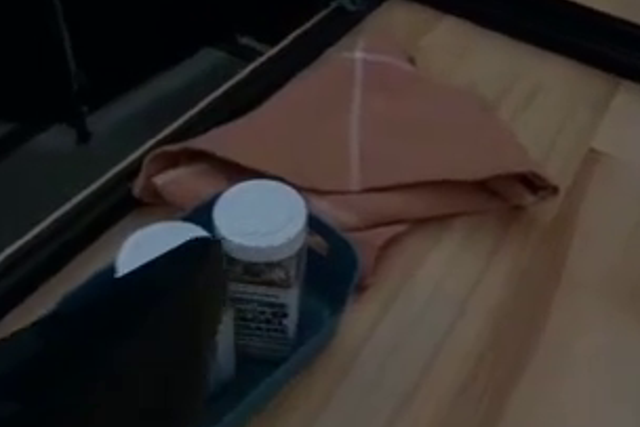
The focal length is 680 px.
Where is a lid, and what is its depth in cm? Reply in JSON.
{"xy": [260, 213], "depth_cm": 33.4}
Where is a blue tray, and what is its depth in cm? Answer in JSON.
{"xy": [325, 280], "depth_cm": 40.6}
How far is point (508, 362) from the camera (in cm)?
40.9
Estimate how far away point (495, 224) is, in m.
0.49
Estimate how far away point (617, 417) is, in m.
0.39
